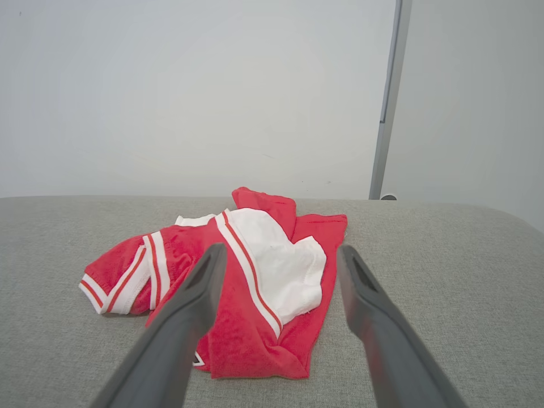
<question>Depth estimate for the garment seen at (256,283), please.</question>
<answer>242 mm</answer>
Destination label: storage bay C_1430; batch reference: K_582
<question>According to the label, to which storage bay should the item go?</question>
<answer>Storage bay C_1430</answer>
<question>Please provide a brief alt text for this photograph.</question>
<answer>A crumpled red and white garment lies on a grey surface in front of a robotic gripper.</answer>
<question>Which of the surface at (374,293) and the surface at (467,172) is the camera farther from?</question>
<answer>the surface at (467,172)</answer>
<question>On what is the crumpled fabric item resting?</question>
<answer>The crumpled fabric item is resting on a flat grey surface.</answer>
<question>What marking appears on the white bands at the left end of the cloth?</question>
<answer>The white bands are marked with thin red stripes.</answer>
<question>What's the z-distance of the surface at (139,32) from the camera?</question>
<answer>575 mm</answer>
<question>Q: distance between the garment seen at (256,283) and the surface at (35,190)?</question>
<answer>852 mm</answer>
